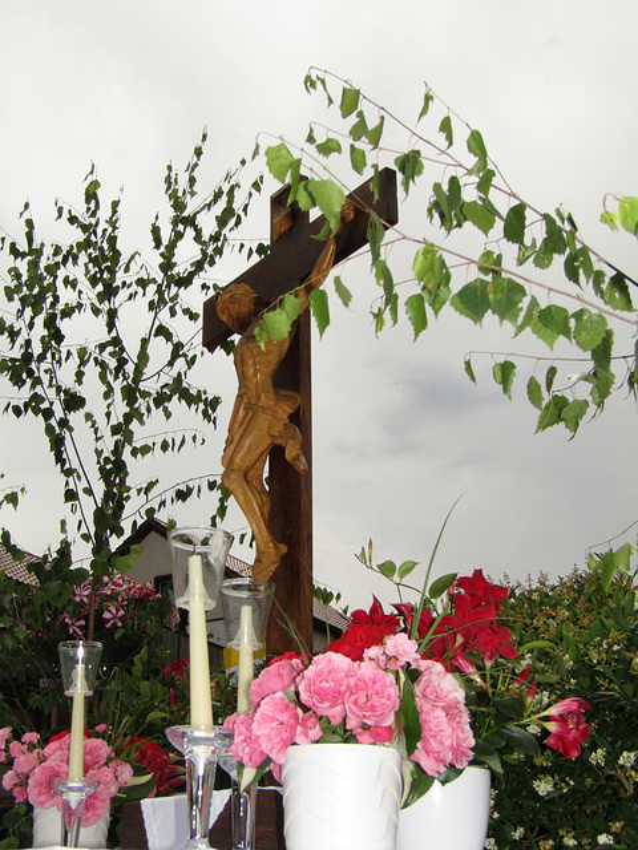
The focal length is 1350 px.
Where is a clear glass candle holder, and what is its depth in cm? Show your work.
Position in the image: (208, 557)
Opposite edges: (188, 607), (202, 527)
Span in pixels = √((202 - 188)² + (607 - 527)²) = 81 px
Actual span ≈ 8.3 cm
Distance = focal length · actual span / span in pixels = 1350 · 8.3 / 81 = 138.3 cm
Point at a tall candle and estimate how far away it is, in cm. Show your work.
Position in the image: (198, 650)
Opposite edges: (194, 555), (202, 728)
Span in pixels = √((202 - 194)² + (728 - 555)²) = 173 px
Actual span ≈ 16.0 cm
Distance = focal length · actual span / span in pixels = 1350 · 16.0 / 173 = 124.9 cm
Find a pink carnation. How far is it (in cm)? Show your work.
Position in the image: (441, 721)
Opposite edges: (435, 662), (447, 766)
Span in pixels = √((447 - 435)² + (766 - 662)²) = 105 px
Actual span ≈ 10.4 cm
Distance = focal length · actual span / span in pixels = 1350 · 10.4 / 105 = 133.7 cm
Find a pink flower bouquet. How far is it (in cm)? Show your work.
Position in the image: (411, 689)
Opposite edges: (227, 721), (581, 700)
Span in pixels = √((581 - 227)² + (721 - 700)²) = 355 px
Actual span ≈ 35.3 cm
Distance = focal length · actual span / span in pixels = 1350 · 35.3 / 355 = 134.2 cm
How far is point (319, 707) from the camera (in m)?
1.28
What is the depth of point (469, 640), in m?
1.49
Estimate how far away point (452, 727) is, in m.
1.33
